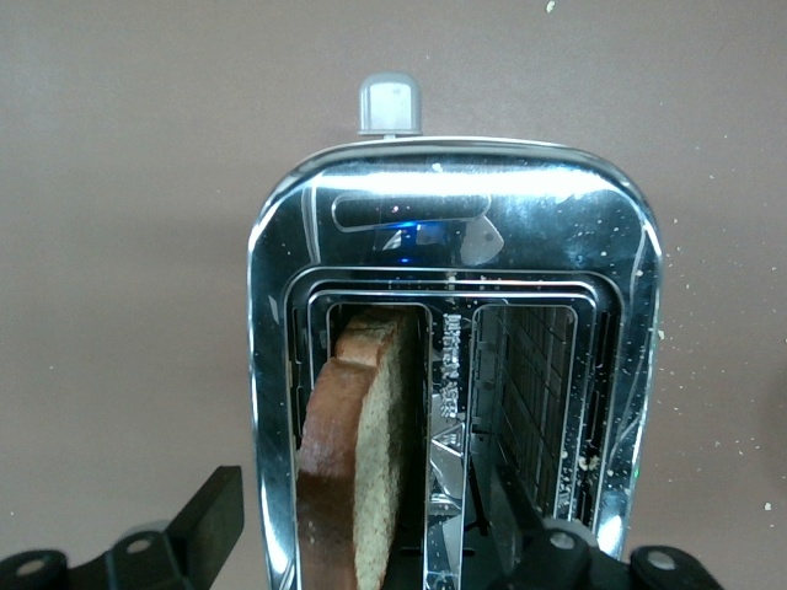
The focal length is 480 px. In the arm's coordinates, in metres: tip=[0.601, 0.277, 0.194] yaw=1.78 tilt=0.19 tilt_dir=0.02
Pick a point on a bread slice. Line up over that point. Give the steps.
Bread slice: at (359, 427)
Spot straight below the gripper: (367, 480)
Offset right in the image ≈ -0.001 m
Offset up in the image ≈ 0.026 m
Image right, in the arm's axes = (cos(yaw), sin(yaw)) = (cos(1.78), sin(1.78)) = (-0.208, 0.978)
Image up, in the arm's axes = (-sin(yaw), cos(yaw)) = (-0.978, -0.208)
Move = offset right * image right + offset up * image up = -0.001 * (-0.208, 0.978) + 0.026 * (-0.978, -0.208) = (-0.025, -0.006) m
Goal = tip + move = (0.601, 0.277) + (-0.025, -0.006) = (0.576, 0.271) m
Distance to move = sqrt((-0.025)^2 + (-0.006)^2) = 0.026 m
Lined up before moving (within 0.02 m)? 0.026 >= 0.02, so no
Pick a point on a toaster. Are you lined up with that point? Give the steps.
Toaster: at (520, 248)
Spot straight below the gripper: (367, 480)
Offset right in the image ≈ 0.052 m
Offset up in the image ≈ 0.077 m
Image right, in the arm's axes = (cos(yaw), sin(yaw)) = (cos(1.78), sin(1.78)) = (-0.208, 0.978)
Image up, in the arm's axes = (-sin(yaw), cos(yaw)) = (-0.978, -0.208)
Move = offset right * image right + offset up * image up = 0.052 * (-0.208, 0.978) + 0.077 * (-0.978, -0.208) = (-0.086, 0.035) m
Goal = tip + move = (0.601, 0.277) + (-0.086, 0.035) = (0.515, 0.312) m
Distance to move = sqrt((-0.086)^2 + 0.035^2) = 0.093 m
Lined up (within 0.02 m)? 0.093 >= 0.02, so no
